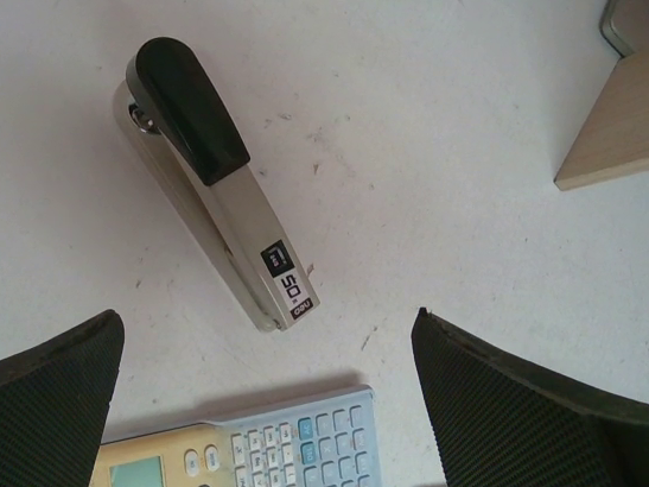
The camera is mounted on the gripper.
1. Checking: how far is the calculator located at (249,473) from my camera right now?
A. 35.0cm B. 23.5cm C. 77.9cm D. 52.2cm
B. 23.5cm
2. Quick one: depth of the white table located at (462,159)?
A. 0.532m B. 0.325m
B. 0.325m
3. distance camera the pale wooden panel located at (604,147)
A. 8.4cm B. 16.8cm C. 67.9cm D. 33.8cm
D. 33.8cm
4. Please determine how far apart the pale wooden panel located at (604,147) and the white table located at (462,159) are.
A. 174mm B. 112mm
B. 112mm
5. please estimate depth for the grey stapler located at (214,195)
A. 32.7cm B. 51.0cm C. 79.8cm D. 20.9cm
D. 20.9cm
